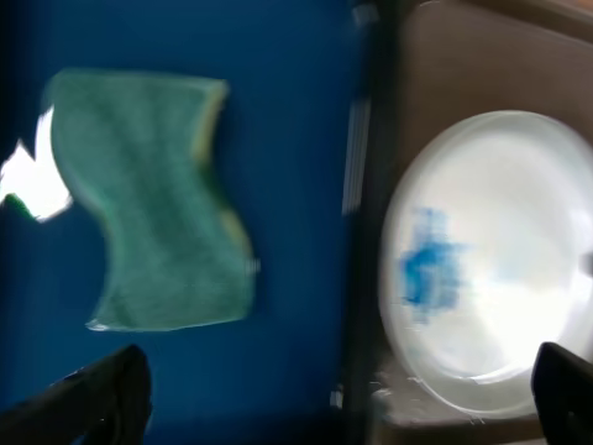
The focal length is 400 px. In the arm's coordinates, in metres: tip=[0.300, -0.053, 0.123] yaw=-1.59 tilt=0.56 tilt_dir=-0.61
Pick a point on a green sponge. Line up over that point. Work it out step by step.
Green sponge: at (134, 118)
Going straight down, the gripper lands at: (260, 284)
Error right in the picture ~ -0.058 m
Error up in the picture ~ 0.077 m
Picture right, in the arm's axes = (cos(yaw), sin(yaw)) = (cos(-1.59), sin(-1.59)) = (-0.019, -1.000)
Picture up, in the arm's axes = (-sin(yaw), cos(yaw)) = (1.000, -0.019)
Move = error right * picture right + error up * picture up = -0.058 * (-0.019, -1.000) + 0.077 * (1.000, -0.019) = (0.078, 0.057) m
New position = tip + move = (0.300, -0.053) + (0.078, 0.057) = (0.378, 0.004) m
Distance to move = sqrt(0.078**2 + 0.057**2) = 0.097 m
Already lined up (within 0.02 m)? 0.097 >= 0.02, so no
